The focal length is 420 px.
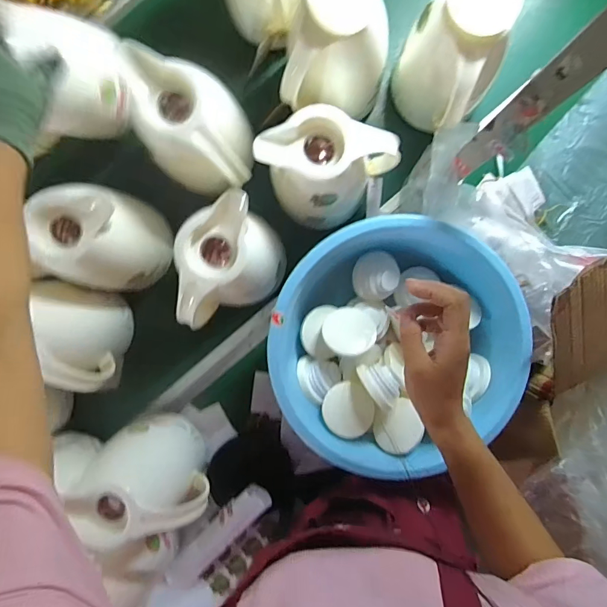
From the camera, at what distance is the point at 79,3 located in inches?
26.30

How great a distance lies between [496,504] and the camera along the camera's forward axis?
0.374 m

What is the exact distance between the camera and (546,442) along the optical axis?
0.631 metres

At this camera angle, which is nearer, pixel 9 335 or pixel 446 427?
pixel 9 335

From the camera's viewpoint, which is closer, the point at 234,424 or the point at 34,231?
the point at 34,231

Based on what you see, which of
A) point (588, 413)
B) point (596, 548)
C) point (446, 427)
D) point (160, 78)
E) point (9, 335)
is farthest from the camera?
point (588, 413)

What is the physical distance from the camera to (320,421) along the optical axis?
61.9cm

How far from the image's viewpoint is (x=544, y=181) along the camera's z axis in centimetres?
69.4

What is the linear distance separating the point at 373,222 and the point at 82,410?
577mm

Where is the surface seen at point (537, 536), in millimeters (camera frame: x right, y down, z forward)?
(225, 223, 369)

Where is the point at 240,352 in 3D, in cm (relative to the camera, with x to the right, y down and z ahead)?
(-10.6, 8.8, 72.4)

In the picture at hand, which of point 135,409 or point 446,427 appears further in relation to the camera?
point 135,409

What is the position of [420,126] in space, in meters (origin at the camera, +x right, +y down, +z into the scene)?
(0.188, -0.277, 0.657)

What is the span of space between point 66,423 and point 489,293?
714mm

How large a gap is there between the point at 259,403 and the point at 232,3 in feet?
2.001

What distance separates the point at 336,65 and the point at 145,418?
59.2 centimetres

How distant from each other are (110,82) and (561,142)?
702 millimetres

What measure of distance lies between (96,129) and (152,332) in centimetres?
33.9

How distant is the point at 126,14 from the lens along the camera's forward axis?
72.2cm

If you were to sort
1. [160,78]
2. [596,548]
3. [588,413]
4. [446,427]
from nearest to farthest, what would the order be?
[446,427] → [160,78] → [596,548] → [588,413]

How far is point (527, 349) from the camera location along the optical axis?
55.6 cm

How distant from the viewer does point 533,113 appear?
1.148 feet

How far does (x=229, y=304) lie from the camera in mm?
660
